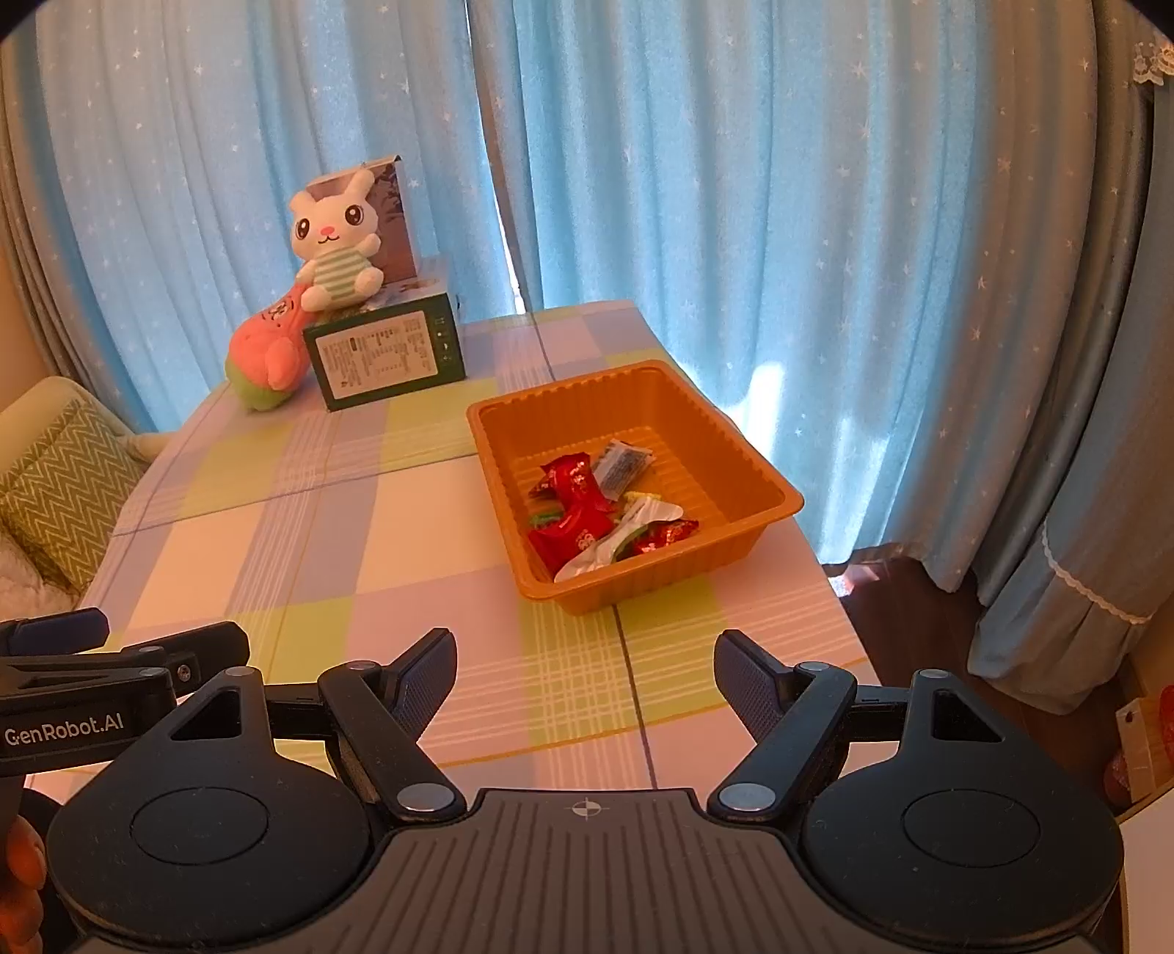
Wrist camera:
Q: Please tell me whether the pastel checked tablecloth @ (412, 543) or the orange plastic tray is farther from the camera. Reply in plain English.
A: Measured from the camera, the farther of the pastel checked tablecloth and the orange plastic tray is the orange plastic tray.
Q: Does the orange plastic tray measure wider than 50 cm across?
A: Nope.
